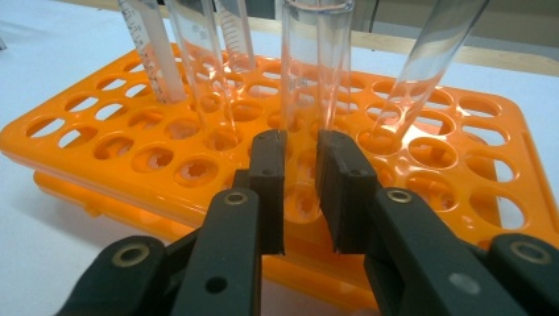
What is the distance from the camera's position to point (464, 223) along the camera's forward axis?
8.5 cm

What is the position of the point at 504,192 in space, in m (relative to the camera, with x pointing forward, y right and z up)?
(0.094, 0.075, -0.012)

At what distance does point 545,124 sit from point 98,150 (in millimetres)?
291

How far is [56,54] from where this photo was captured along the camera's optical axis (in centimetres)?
31.3

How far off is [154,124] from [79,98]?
0.182ft

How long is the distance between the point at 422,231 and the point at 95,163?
4.96 inches

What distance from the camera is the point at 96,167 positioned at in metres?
0.121

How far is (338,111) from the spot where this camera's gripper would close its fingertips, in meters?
0.051

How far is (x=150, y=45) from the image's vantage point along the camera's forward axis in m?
0.137

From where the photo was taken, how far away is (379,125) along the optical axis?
0.394 ft

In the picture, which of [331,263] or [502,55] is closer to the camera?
[331,263]

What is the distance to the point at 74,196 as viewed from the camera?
0.143 meters

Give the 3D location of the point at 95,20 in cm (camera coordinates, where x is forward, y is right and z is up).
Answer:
(39.0, -25.2, 18.9)

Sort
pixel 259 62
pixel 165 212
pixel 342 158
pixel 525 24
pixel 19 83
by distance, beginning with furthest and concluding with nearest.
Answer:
pixel 525 24 → pixel 19 83 → pixel 259 62 → pixel 165 212 → pixel 342 158

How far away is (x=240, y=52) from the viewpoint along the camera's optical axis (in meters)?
0.173

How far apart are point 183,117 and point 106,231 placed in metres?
0.076

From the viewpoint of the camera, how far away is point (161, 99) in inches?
6.08

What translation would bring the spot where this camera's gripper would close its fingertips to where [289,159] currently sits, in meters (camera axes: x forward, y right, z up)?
(-0.027, -0.006, 0.006)

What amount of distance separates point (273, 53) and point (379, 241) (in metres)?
0.268

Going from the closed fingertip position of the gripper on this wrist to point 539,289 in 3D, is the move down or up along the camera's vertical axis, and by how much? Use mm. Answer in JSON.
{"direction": "down", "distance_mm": 16}

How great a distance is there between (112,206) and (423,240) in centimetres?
13.3

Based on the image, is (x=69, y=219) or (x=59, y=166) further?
(x=69, y=219)

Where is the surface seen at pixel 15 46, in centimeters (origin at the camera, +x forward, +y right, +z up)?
(32.8, -30.3, 12.8)

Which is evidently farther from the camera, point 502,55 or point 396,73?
point 502,55

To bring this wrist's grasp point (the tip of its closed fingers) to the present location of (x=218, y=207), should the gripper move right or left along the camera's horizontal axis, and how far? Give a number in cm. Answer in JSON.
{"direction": "left", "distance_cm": 2.4}

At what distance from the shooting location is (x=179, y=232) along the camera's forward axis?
0.115 m

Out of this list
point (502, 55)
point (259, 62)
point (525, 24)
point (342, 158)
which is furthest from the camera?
point (525, 24)
